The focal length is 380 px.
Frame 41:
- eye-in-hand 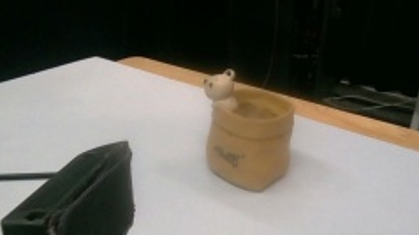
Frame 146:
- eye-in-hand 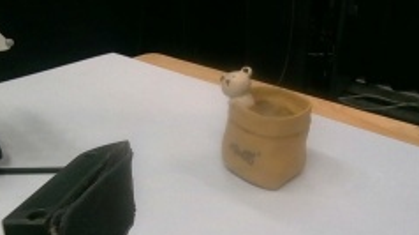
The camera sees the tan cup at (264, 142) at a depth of 339 mm.
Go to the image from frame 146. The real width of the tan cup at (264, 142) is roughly 78 mm.
